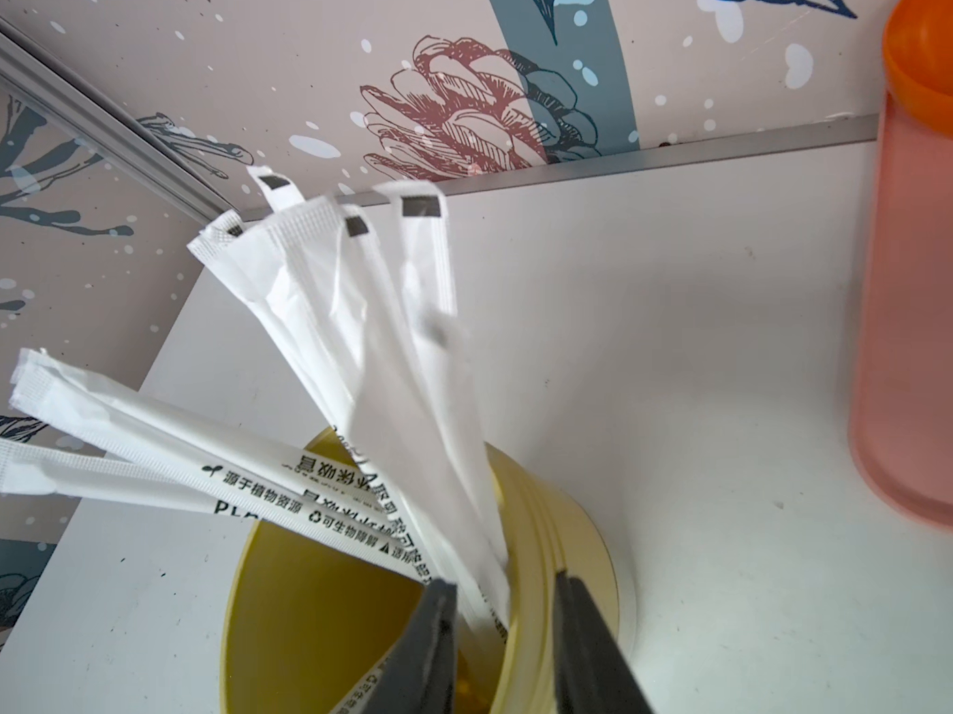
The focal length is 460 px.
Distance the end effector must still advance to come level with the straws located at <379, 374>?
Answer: Around 32 millimeters.
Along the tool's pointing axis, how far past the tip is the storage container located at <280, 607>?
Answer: Around 49 millimeters.
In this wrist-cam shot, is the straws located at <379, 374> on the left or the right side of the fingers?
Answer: Left.
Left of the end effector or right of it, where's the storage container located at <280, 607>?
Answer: Left.
